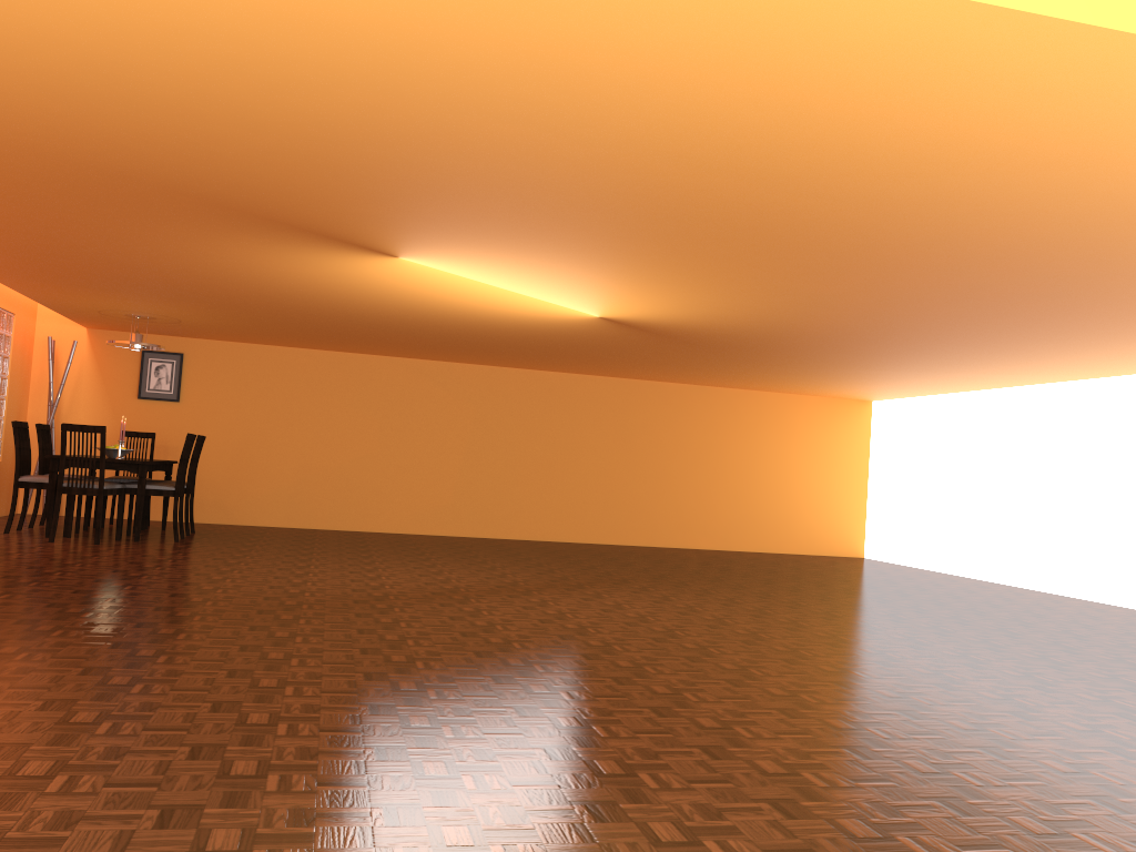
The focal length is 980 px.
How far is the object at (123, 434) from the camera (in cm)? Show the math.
Edges: (124, 415), (121, 453)
Physical span ≈ 30.0 cm
Span in pixels = √((124 − 121)² + (453 − 415)²) = 38 px
Distance from the camera = focal length × physical span / span in pixels = 980 × 30.0 / 38 = 773.7 cm
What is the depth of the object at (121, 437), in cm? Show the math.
Edges: (122, 415), (120, 458)
Physical span ≈ 31.7 cm
Span in pixels = √((122 − 120)² + (458 − 415)²) = 43 px
Distance from the camera = focal length × physical span / span in pixels = 980 × 31.7 / 43 = 722.5 cm
